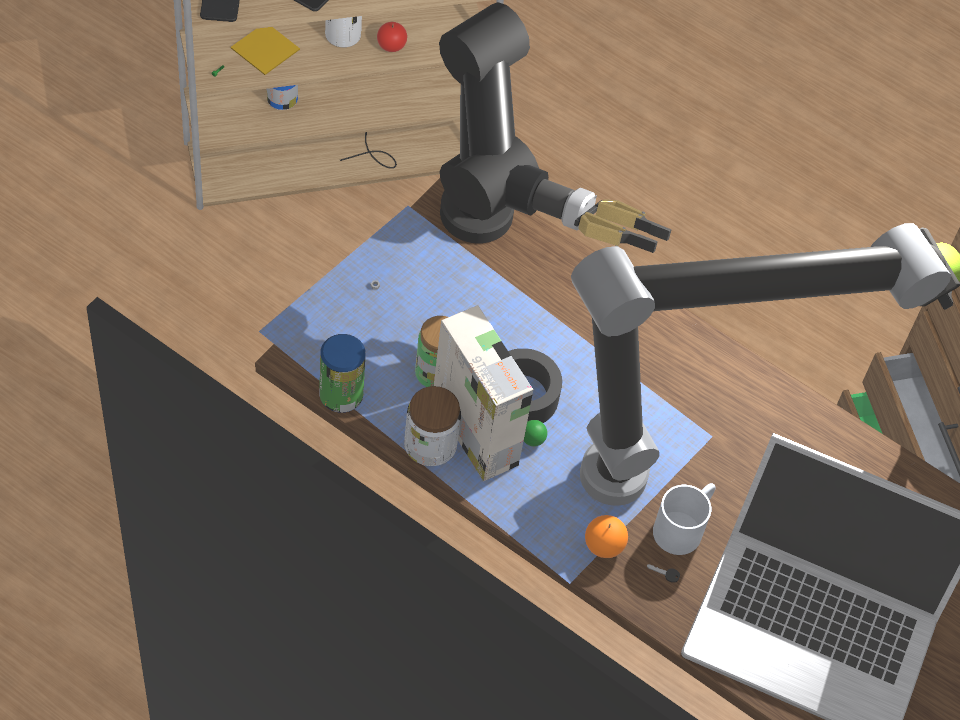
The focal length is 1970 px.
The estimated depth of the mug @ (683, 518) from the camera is 2.90 meters.
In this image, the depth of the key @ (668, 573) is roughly 2.85 meters.
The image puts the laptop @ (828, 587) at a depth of 2.85 meters.
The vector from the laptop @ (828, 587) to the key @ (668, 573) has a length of 0.23 meters.
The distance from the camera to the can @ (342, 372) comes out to 2.86 meters.
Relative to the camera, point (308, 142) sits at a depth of 4.39 meters.
